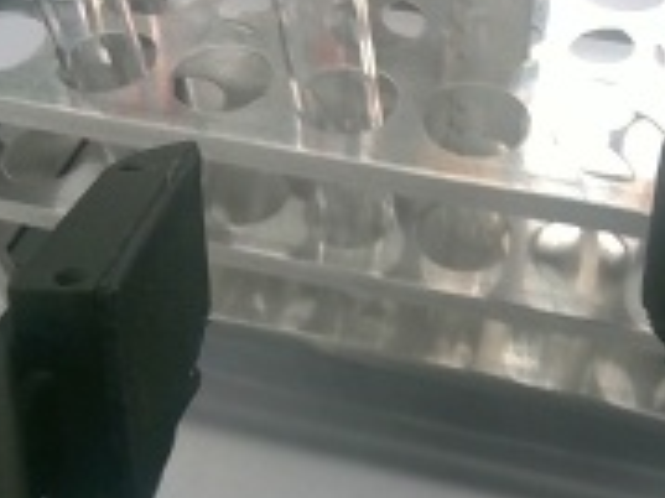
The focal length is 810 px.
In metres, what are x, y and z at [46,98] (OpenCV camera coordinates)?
(-0.051, -0.027, 0.144)

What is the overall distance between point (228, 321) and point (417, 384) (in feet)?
0.150

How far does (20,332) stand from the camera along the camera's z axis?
76 mm

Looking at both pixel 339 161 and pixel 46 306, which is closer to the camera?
pixel 46 306

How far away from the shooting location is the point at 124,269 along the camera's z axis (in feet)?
0.254

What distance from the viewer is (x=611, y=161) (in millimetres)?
131

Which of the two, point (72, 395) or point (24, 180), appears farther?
point (24, 180)

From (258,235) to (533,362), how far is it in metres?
0.062

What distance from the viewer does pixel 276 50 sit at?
0.150 m

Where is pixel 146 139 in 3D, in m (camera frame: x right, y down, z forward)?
(-0.032, -0.019, 0.142)

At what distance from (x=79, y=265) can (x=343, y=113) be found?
0.235 ft

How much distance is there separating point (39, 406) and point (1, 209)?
10.6cm

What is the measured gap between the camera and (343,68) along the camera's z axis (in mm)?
146

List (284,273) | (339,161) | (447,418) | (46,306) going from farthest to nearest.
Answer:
(447,418) > (284,273) > (339,161) > (46,306)

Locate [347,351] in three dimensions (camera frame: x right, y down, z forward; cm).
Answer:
(0.3, 2.2, 17.5)

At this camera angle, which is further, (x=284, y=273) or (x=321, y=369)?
(x=321, y=369)

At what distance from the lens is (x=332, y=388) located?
7.39 inches

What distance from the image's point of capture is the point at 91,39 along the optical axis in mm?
151

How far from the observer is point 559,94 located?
141 millimetres

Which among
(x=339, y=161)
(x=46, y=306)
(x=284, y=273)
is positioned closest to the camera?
(x=46, y=306)

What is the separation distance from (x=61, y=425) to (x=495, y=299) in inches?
3.53

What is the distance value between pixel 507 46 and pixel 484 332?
0.059m

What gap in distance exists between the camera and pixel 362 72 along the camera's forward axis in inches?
5.73
